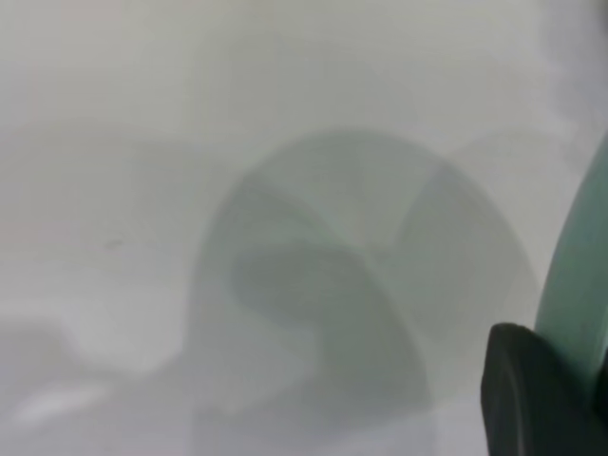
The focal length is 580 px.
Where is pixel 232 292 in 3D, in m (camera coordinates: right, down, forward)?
(-0.029, 0.021, 0.214)

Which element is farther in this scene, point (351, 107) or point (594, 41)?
point (594, 41)

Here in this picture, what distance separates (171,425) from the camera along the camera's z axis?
0.193m

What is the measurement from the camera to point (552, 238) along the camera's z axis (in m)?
0.330

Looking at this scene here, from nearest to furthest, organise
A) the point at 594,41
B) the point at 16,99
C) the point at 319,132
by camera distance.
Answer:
the point at 16,99 → the point at 319,132 → the point at 594,41

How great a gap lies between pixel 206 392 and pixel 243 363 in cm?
1.7

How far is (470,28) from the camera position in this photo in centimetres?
32.0

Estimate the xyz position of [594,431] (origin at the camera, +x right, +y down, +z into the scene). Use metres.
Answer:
(0.042, 0.029, 0.087)

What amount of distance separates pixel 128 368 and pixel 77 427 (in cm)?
2.3

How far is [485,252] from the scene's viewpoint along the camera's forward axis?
11.54 inches

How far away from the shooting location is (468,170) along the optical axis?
29.9cm

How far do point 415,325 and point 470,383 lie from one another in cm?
4.1

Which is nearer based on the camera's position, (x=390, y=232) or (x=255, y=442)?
(x=255, y=442)

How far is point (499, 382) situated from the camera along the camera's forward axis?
116 millimetres

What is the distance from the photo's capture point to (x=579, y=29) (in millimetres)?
382

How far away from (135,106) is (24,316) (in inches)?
3.17

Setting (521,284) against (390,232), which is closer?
(390,232)

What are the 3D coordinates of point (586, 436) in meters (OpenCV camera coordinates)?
(0.040, 0.030, 0.086)

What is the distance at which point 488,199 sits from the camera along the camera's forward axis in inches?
11.94

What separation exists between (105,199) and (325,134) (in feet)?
0.325

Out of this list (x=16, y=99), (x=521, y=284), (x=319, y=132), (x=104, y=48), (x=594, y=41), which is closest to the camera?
(x=16, y=99)

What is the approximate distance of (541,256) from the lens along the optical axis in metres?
0.320
